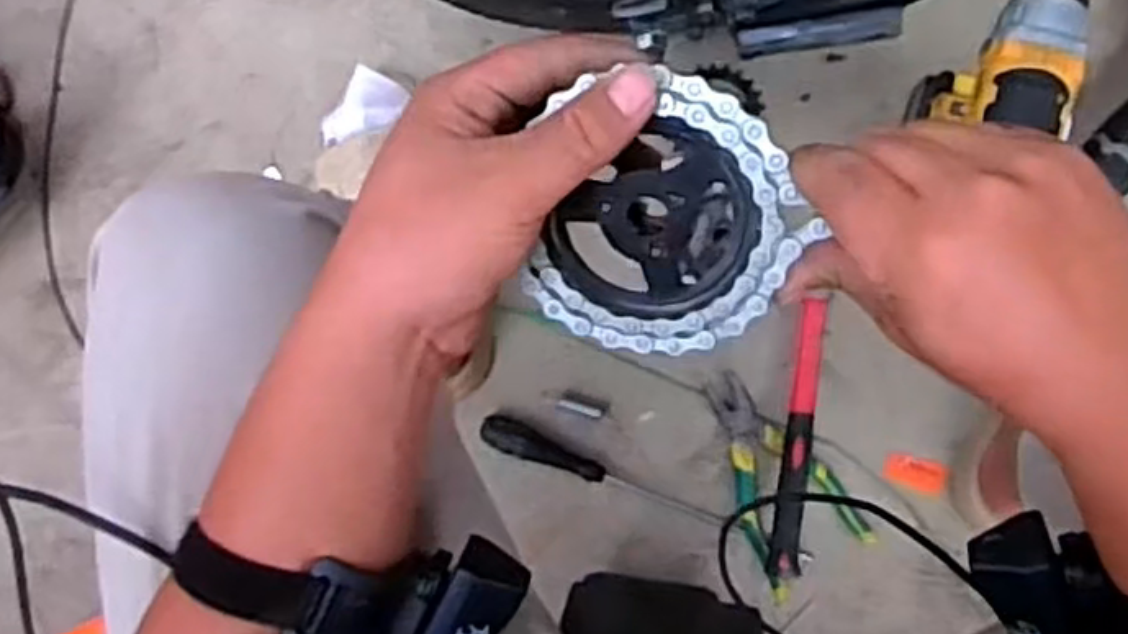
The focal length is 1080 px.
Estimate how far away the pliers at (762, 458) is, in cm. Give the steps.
Edge pixels: (722, 369), (780, 604)
Physical size across the view ≈ 20.9 cm
Size in the image = √((780 - 722)² + (604 - 369)²) = 242 px
Distance = focal length × physical size / size in the image = 1080 × 20.9 / 242 = 93.3 cm
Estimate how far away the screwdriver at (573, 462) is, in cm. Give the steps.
Edge pixels: (479, 429), (722, 520)
Physical size across the view ≈ 23.1 cm
Size in the image = √((722 - 479)² + (520 - 429)²) = 259 px
Distance = focal length × physical size / size in the image = 1080 × 23.1 / 259 = 96.3 cm
